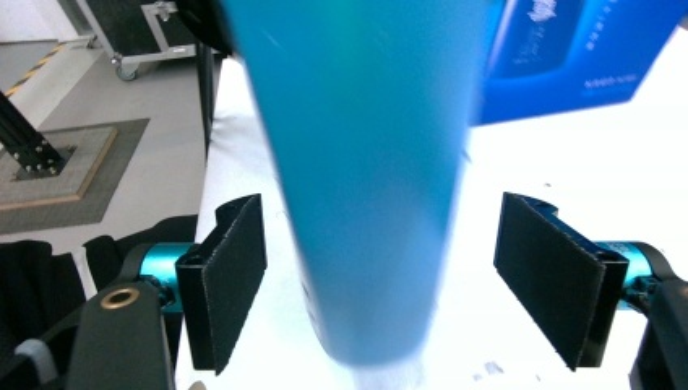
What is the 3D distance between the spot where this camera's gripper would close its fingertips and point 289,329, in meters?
0.12

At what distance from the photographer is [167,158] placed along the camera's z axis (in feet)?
5.12

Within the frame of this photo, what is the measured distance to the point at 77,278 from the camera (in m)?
0.34

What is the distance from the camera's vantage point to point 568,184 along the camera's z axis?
258 millimetres

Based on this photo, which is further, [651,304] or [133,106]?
[133,106]

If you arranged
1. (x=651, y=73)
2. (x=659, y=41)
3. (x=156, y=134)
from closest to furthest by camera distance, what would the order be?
(x=659, y=41), (x=651, y=73), (x=156, y=134)

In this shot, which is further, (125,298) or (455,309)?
(455,309)

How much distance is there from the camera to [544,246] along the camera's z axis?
0.08m

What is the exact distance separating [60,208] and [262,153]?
4.962 ft

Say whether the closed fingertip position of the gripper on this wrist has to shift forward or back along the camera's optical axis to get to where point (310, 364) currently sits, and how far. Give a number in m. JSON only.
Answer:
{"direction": "forward", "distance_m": 0.074}

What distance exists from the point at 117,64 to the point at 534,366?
2.64 m

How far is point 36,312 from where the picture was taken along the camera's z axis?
0.28 meters

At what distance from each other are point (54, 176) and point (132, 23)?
3.410ft

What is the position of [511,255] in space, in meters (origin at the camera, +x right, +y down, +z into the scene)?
(0.046, 0.017, 0.095)

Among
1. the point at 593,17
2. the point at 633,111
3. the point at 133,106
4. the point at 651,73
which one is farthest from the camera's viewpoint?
the point at 133,106

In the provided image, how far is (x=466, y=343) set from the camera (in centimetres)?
18.7

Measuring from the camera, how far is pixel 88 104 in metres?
1.97

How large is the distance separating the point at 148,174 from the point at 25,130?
521 mm

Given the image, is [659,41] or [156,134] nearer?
[659,41]

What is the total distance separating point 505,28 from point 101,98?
2351 mm

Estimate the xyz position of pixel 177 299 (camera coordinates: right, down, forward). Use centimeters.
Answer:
(-3.4, 2.2, 7.3)

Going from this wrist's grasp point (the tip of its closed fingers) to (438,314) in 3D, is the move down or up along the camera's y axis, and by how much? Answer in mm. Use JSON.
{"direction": "down", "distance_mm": 61}

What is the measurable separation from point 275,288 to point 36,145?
1823mm

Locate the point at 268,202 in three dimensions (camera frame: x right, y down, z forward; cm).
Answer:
(-5.7, 0.6, 27.0)

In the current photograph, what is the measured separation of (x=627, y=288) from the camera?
66 mm

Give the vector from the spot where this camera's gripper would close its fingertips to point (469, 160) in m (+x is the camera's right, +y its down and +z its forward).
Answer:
(0.093, -0.034, 0.172)

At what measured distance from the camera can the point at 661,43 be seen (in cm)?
27.8
